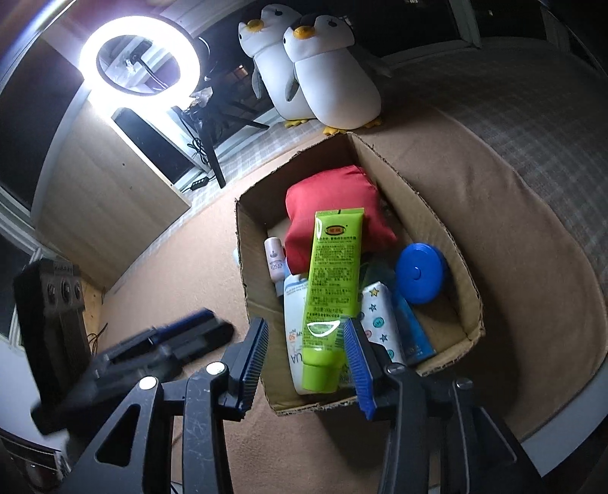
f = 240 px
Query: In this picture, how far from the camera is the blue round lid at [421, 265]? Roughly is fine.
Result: The camera is 7 in from the blue round lid at [421, 265].
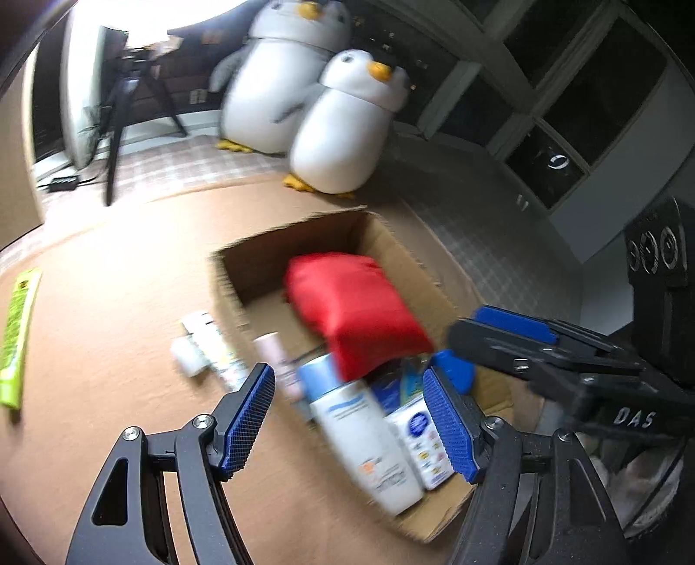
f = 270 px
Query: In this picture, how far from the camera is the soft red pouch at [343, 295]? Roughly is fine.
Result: The camera is 8 in from the soft red pouch at [343, 295].
